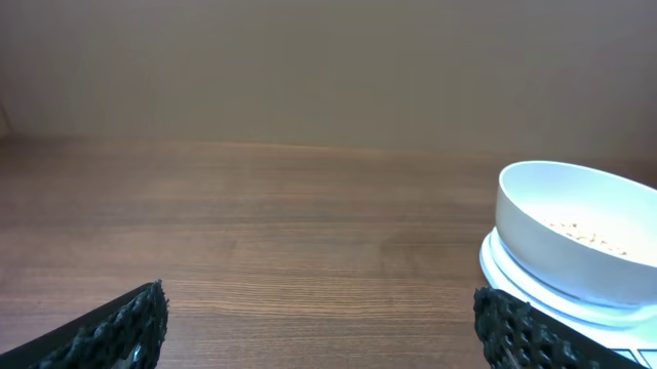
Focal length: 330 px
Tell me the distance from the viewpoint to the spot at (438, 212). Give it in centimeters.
45.2 centimeters
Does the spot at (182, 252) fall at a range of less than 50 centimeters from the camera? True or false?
true
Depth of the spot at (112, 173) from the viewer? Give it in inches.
19.1 inches
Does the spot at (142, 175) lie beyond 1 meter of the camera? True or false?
false
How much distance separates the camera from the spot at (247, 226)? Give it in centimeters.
39.8 centimeters
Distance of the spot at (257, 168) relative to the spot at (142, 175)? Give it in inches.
6.5 inches
